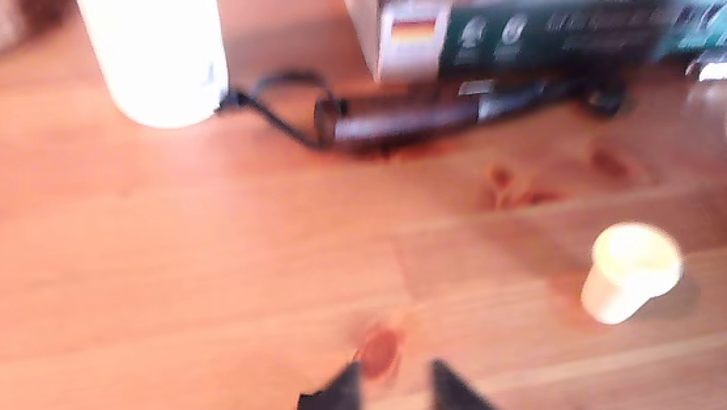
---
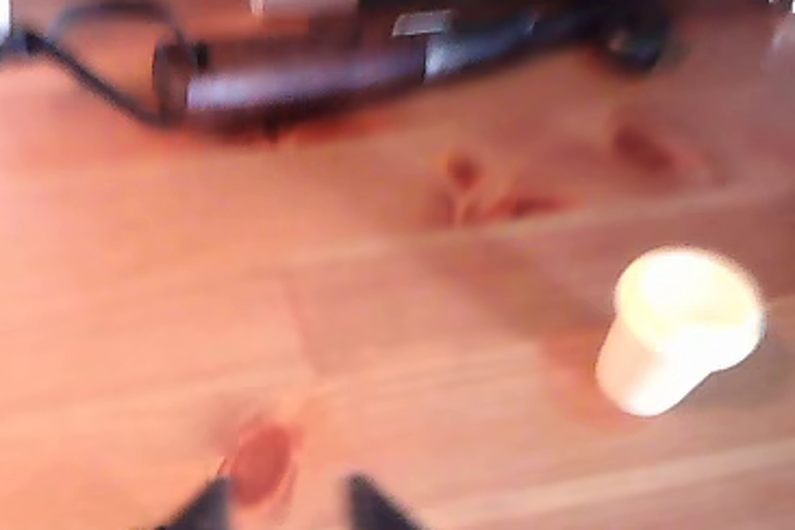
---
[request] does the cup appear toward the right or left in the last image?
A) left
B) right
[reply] B) right
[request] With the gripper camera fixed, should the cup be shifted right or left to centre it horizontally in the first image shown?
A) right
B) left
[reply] B) left
